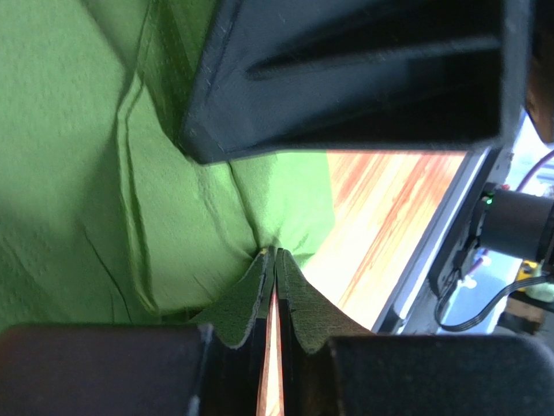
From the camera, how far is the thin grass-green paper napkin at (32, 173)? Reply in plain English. It's roughly 8.4 cm from the lens.
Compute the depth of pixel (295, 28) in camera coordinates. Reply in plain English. Roughly 7.3 cm.
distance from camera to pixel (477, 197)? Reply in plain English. Close to 35.8 cm.
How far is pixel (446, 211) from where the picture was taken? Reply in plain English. 32.9 cm or so.
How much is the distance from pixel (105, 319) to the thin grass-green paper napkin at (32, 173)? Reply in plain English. Roughly 4.6 cm.
